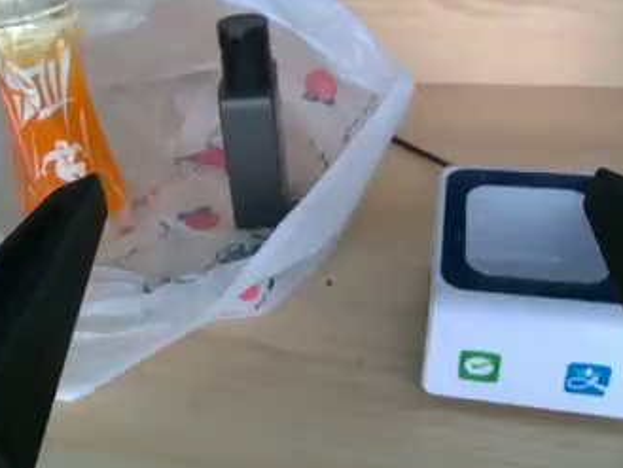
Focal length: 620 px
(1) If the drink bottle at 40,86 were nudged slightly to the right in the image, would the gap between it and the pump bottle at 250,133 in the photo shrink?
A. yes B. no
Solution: A.
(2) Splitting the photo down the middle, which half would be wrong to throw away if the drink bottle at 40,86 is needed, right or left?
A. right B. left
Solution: B.
